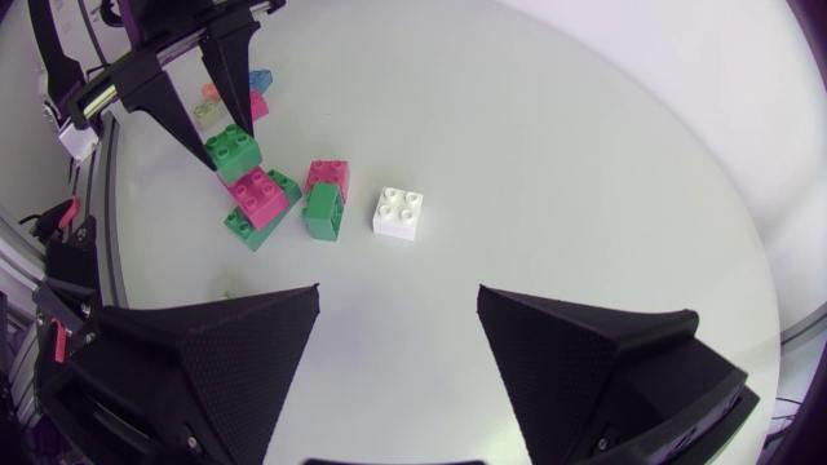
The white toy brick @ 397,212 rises 2 cm from the table.
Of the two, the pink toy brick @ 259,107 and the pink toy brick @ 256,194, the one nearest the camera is the pink toy brick @ 256,194.
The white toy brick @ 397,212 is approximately 3 cm in width.
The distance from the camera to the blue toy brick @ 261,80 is 31 cm.
